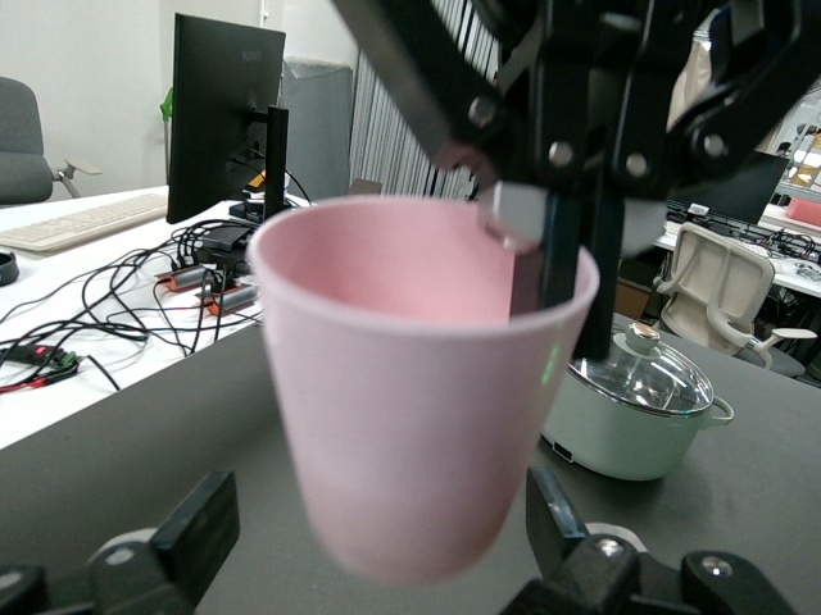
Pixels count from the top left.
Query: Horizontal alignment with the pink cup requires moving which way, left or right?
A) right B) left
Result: A
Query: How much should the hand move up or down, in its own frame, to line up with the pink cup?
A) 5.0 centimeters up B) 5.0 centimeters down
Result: A
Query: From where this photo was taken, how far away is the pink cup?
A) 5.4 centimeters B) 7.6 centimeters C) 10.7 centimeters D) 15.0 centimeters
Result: C
